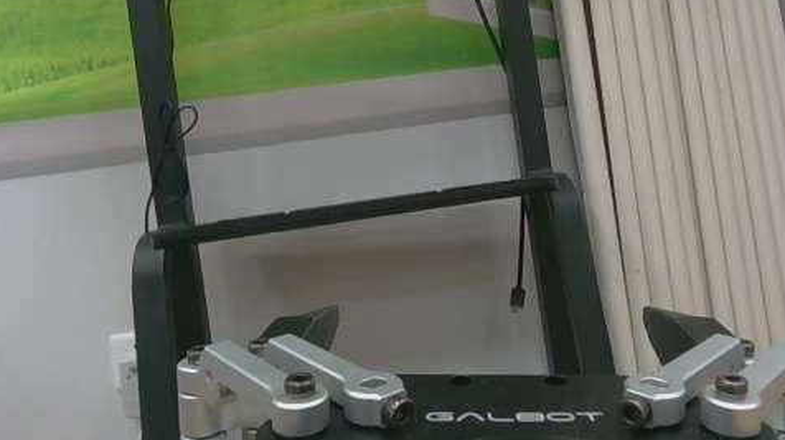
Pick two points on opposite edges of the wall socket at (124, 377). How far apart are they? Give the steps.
Actual size ≈ 12.4 cm
Endpoints: (121, 334), (127, 416)
Apparent size = √((127 - 121)² + (416 - 334)²) = 82 px
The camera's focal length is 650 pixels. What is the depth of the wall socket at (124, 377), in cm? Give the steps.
Depth = focal length × actual size / apparent size = 650 × 12.4 / 82 = 98.3 cm
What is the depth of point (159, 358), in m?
0.75
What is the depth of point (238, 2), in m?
1.03
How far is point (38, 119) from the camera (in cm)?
97.1
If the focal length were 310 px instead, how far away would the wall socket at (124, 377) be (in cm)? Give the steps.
Depth = focal length × actual size / apparent size = 310 × 12.4 / 82 = 46.9 cm
